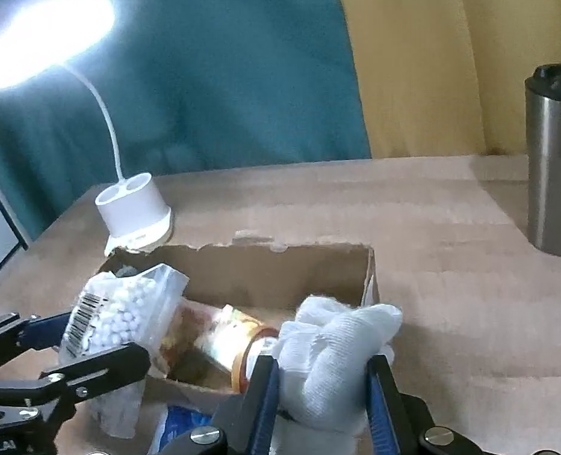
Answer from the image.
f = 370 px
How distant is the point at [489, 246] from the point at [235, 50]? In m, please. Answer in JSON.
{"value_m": 0.404}
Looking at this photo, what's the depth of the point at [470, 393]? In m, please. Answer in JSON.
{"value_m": 0.205}
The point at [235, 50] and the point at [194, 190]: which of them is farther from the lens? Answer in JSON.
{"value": "point at [194, 190]"}
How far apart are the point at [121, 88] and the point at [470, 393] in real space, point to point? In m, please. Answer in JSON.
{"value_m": 0.641}
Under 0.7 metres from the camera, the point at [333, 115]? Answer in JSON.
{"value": true}
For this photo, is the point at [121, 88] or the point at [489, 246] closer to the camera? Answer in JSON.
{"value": "point at [489, 246]"}
